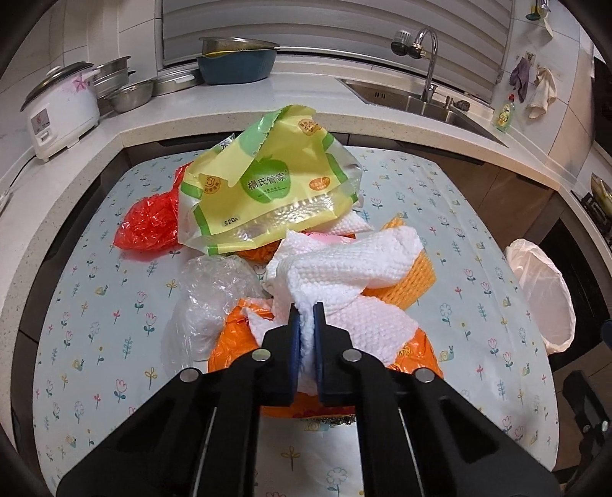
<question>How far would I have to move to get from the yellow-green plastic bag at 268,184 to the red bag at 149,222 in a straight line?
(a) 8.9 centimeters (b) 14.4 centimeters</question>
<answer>b</answer>
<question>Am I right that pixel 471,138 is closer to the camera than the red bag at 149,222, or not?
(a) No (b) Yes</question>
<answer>a</answer>
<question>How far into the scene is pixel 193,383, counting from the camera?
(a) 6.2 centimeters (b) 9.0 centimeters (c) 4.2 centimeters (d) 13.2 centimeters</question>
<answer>a</answer>
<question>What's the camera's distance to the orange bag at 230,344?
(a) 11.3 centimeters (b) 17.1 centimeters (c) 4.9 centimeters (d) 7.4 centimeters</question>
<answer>a</answer>
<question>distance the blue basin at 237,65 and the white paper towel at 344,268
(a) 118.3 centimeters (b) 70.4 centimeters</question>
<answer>b</answer>
